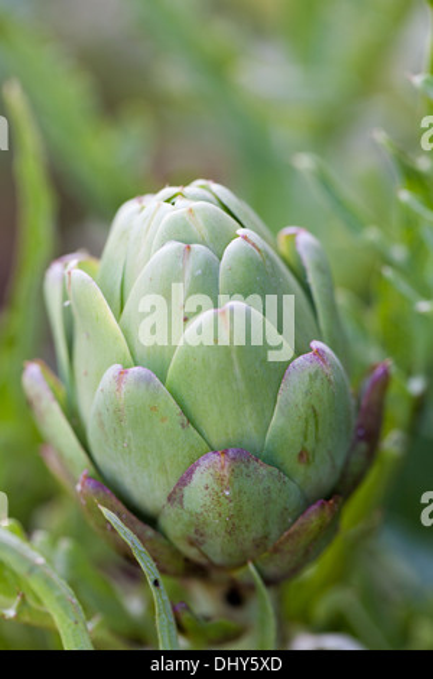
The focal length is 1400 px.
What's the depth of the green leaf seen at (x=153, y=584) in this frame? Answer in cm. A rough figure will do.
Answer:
32 cm
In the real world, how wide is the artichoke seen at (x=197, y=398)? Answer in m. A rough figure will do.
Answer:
0.10 m
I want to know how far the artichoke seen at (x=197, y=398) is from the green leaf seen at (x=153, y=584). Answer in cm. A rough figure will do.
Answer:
4 cm
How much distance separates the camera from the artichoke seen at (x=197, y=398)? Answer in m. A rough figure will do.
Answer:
0.32 m
